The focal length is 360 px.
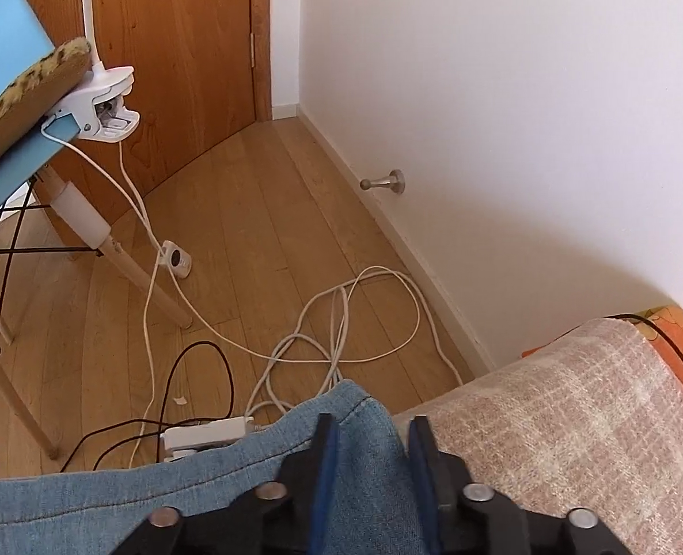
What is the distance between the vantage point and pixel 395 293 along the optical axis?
0.645 meters

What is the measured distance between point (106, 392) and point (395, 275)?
1.894 feet

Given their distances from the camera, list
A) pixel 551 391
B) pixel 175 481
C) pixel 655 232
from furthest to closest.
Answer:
1. pixel 655 232
2. pixel 551 391
3. pixel 175 481

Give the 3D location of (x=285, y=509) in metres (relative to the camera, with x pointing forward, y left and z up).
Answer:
(0.067, 0.014, -0.051)

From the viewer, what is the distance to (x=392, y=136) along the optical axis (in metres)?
0.619

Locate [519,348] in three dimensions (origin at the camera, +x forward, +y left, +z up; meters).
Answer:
(0.429, -0.239, -0.089)

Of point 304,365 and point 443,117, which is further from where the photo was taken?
point 304,365

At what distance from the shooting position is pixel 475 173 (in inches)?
17.10

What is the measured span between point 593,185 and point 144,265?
0.804m

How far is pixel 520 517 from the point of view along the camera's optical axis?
57mm

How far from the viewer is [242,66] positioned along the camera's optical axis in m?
0.954

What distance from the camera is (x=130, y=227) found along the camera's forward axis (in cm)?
79.7

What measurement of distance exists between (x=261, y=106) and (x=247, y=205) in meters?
0.516

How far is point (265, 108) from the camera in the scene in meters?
1.120

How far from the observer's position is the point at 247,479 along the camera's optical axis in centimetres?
11.3

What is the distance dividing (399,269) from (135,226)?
65.9 cm
